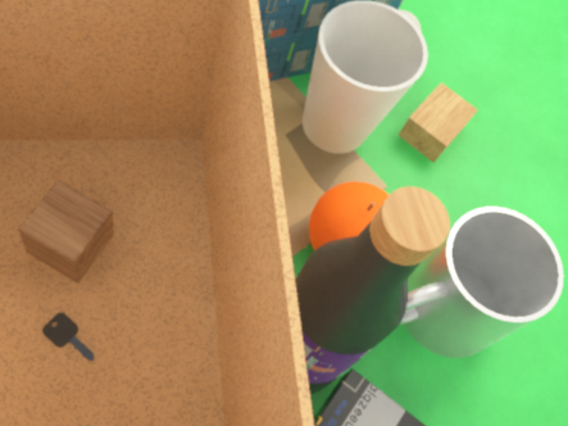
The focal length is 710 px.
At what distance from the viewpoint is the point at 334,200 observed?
1.646ft

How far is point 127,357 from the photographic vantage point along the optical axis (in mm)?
479

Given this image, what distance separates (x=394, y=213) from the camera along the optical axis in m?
0.304

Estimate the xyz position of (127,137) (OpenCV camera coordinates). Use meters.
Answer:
(-0.121, -0.058, 0.547)

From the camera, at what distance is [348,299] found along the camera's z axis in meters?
0.354

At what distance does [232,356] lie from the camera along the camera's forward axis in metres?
0.433

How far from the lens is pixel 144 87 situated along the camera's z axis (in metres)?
0.490

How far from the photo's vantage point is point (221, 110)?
0.454 meters

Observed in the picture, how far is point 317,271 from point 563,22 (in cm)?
47.0

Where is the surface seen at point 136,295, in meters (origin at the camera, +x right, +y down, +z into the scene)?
(-0.104, 0.058, 0.498)

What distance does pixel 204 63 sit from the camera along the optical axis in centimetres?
47.3

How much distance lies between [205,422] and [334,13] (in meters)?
0.296

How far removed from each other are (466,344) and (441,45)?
0.293m

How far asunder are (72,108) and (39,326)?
15.4 cm

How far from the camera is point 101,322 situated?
48.5 cm

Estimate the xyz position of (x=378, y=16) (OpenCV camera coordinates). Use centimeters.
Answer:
(7.0, -14.5, 52.6)
